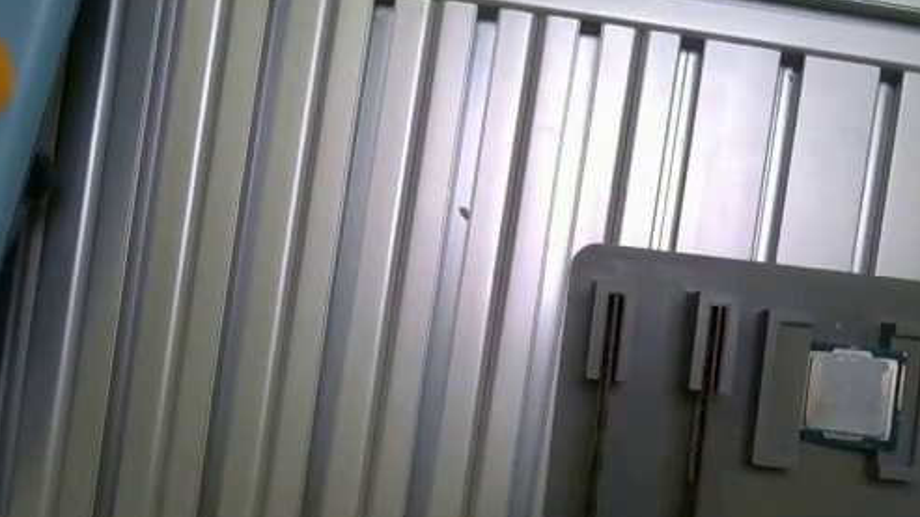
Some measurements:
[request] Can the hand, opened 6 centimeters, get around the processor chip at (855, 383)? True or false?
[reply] True
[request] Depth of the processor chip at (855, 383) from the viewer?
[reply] 270 millimeters.
